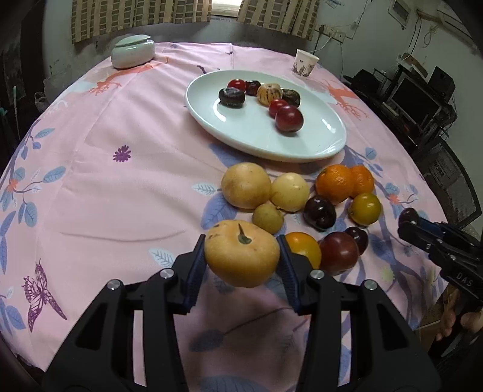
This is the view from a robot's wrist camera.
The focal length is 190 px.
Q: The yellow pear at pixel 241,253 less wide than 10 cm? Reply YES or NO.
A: YES
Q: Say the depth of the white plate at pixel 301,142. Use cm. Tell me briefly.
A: Around 24.9 cm.
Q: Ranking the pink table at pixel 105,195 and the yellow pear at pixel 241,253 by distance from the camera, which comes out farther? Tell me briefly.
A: The pink table is the farther one.
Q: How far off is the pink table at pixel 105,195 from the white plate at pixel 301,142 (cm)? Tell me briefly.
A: Looks like 25.5 cm.
